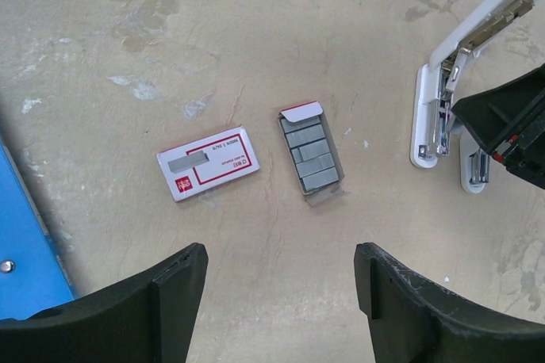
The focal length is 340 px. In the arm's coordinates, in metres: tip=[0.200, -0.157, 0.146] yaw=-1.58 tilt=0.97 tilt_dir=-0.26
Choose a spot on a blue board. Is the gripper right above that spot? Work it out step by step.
Blue board: pixel (4, 231)
Spot straight below the gripper: (232, 239)
Error right in the picture ≈ -0.141 m
Error up in the picture ≈ 0.006 m
Picture right, in the arm's axes = (cos(yaw), sin(yaw)) = (cos(-1.58), sin(-1.58)) = (-0.009, -1.000)
Picture up, in the arm's axes = (-sin(yaw), cos(yaw)) = (1.000, -0.009)
Move = error right * picture right + error up * picture up = -0.141 * (-0.009, -1.000) + 0.006 * (1.000, -0.009) = (0.007, 0.141) m
Goal = tip + move = (0.200, -0.157) + (0.007, 0.141) = (0.207, -0.016) m
Length of the move = sqrt(0.007^2 + 0.141^2) = 0.141 m
Lined up (within 0.02 m)? 0.141 >= 0.02, so no
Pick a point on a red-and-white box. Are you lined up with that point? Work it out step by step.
Red-and-white box: pixel (202, 164)
Spot straight below the gripper: (232, 239)
Error right in the picture ≈ -0.027 m
Error up in the picture ≈ 0.056 m
Picture right, in the arm's axes = (cos(yaw), sin(yaw)) = (cos(-1.58), sin(-1.58)) = (-0.009, -1.000)
Picture up, in the arm's axes = (-sin(yaw), cos(yaw)) = (1.000, -0.009)
Move = error right * picture right + error up * picture up = -0.027 * (-0.009, -1.000) + 0.056 * (1.000, -0.009) = (0.056, 0.026) m
Goal = tip + move = (0.200, -0.157) + (0.056, 0.026) = (0.256, -0.131) m
Length of the move = sqrt(0.056^2 + 0.026^2) = 0.062 m
Lined up (within 0.02 m)? 0.062 >= 0.02, so no
